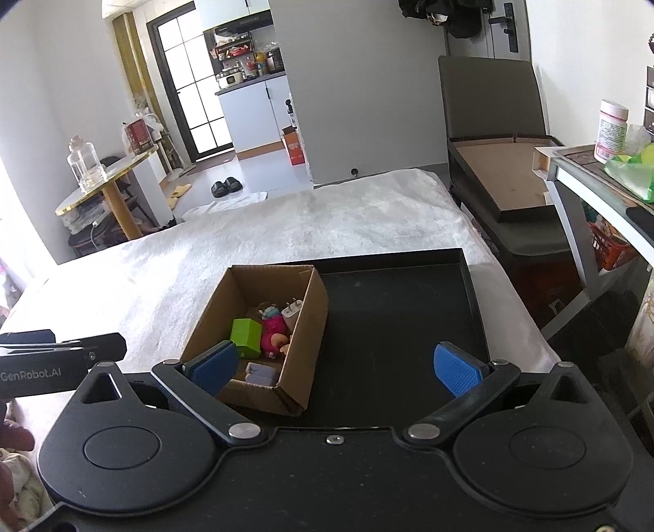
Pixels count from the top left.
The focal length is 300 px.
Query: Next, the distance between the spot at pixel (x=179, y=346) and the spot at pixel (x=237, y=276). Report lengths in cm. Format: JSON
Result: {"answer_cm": 17.6}
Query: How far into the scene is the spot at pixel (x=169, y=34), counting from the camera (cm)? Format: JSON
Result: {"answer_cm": 208.8}
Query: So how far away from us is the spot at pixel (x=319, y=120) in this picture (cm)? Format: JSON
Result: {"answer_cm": 151.6}
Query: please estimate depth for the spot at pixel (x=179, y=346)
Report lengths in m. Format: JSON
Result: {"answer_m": 0.484}
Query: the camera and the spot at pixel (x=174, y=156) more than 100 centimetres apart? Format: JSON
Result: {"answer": true}
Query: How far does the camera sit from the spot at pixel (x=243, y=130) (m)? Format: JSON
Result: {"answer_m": 2.509}
